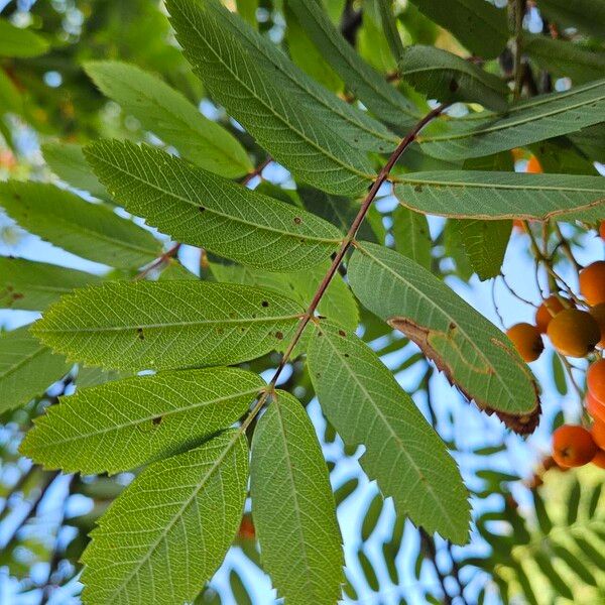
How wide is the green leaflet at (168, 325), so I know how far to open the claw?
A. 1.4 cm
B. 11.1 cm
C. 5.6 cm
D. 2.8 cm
A.
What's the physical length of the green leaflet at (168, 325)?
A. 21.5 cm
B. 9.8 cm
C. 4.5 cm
C.
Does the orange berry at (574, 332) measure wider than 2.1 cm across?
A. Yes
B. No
B.
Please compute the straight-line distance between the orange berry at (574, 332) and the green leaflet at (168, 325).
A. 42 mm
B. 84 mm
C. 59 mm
B.
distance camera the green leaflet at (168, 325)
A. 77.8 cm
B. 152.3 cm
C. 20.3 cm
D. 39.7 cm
C.
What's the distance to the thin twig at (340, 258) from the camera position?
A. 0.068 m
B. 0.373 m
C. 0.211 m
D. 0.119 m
C.
